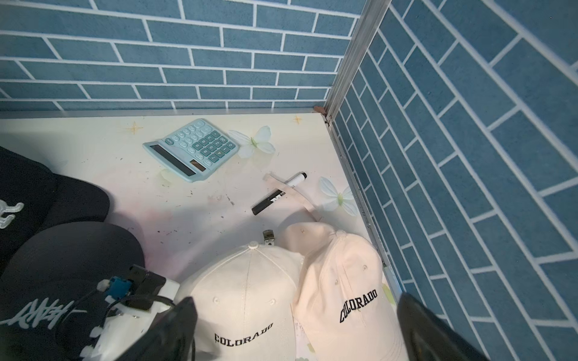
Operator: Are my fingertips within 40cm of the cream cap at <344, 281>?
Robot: Yes
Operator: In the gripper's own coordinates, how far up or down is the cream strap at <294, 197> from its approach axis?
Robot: 14cm down
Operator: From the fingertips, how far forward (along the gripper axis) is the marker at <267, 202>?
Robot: 31cm
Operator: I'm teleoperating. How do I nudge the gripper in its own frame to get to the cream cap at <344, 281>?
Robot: 8cm right, 19cm down, 17cm forward
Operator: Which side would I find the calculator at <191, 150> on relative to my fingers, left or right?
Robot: Left
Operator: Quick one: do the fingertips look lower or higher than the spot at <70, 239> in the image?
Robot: Lower
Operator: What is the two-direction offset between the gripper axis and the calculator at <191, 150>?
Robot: 22cm left, 4cm down
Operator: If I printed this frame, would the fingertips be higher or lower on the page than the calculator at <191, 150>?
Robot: Lower
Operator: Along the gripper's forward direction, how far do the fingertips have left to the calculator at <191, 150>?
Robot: 35cm
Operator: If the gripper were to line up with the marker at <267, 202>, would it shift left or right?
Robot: Left
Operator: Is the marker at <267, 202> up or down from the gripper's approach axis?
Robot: Down
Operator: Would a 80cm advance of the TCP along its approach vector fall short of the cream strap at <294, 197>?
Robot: No
